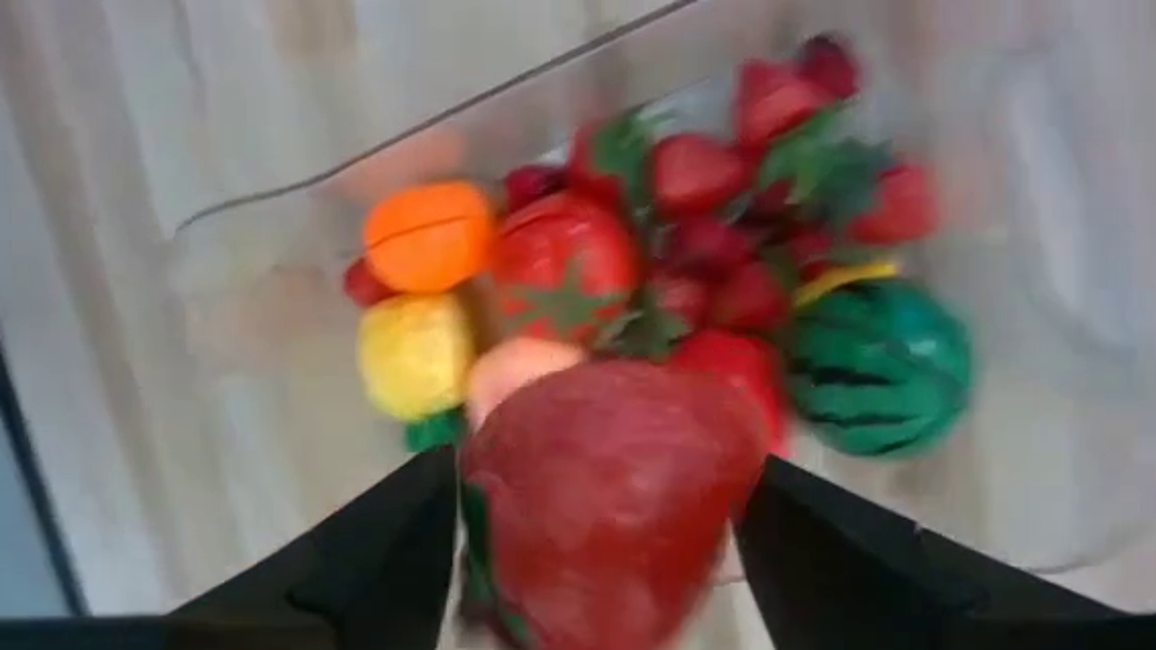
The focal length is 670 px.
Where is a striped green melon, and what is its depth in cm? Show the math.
Pixel: (879, 349)
Opposite edges: (878, 280), (878, 455)
Size in pixels = 455 - 280 = 175 px
True size ≈ 5.8 cm
Depth = focal length · true size / size in pixels = 670 · 5.8 / 175 = 22.2 cm
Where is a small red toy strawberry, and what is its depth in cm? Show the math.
Pixel: (824, 58)
Opposite edges: (805, 42), (856, 92)
Size in pixels = √((856 - 805)² + (92 - 42)²) = 71 px
True size ≈ 2.6 cm
Depth = focal length · true size / size in pixels = 670 · 2.6 / 71 = 24.5 cm
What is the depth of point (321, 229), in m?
0.32
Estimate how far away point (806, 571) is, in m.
0.08
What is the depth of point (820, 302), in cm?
22.7
